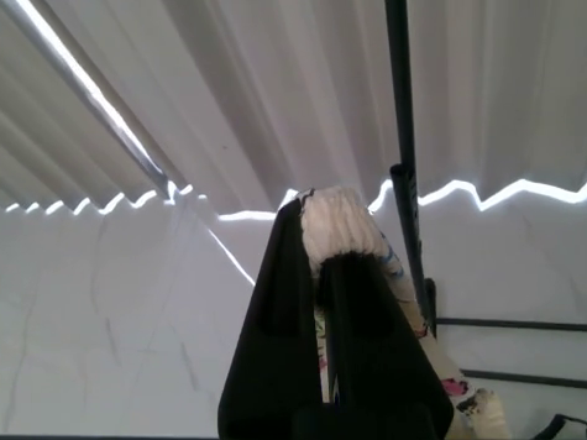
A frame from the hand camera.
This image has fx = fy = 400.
[INFO] the point at 509,155 distance from lens (metres): 1.20
[INFO] depth to the point at 291,111 (metres): 1.23
[INFO] the point at 265,93 camera depth (metres): 1.18
[INFO] farthest of the point at 93,25 and the point at 119,344: point at 119,344
